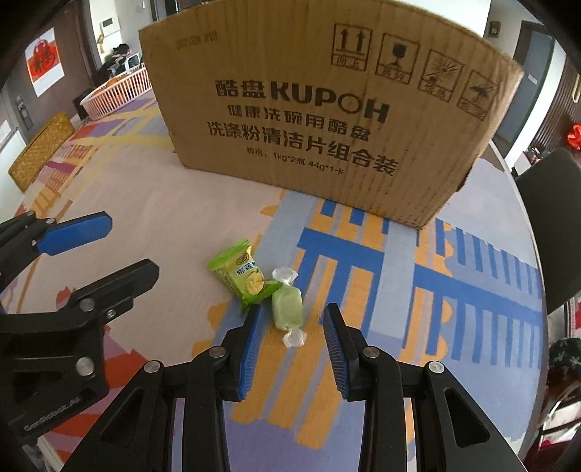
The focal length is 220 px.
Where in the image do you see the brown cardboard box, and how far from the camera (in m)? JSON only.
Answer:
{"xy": [326, 108], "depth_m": 0.103}

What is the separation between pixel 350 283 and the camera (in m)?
0.142

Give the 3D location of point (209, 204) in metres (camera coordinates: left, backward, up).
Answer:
(0.070, -0.174, 0.038)

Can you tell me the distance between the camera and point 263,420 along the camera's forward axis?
100 millimetres

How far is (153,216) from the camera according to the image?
16.8 centimetres

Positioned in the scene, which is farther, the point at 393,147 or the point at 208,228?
the point at 208,228

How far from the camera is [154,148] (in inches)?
8.73

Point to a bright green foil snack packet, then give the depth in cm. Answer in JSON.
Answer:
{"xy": [242, 272], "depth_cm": 13.0}

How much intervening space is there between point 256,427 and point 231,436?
0.68 inches

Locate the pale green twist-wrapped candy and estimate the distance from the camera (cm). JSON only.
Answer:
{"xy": [286, 307], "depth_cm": 12.5}

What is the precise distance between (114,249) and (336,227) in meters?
0.191

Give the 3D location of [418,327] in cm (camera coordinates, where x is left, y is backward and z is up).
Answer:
(-8.3, -12.7, -5.2)

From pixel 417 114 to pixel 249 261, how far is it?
0.127m

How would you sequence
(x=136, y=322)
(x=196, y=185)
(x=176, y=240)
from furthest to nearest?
(x=196, y=185)
(x=176, y=240)
(x=136, y=322)

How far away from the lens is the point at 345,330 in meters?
0.091

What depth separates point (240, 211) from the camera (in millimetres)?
170

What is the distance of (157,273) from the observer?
0.103m

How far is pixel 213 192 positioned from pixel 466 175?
19.1 centimetres

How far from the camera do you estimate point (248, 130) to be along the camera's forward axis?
133 millimetres

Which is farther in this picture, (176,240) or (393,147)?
(176,240)
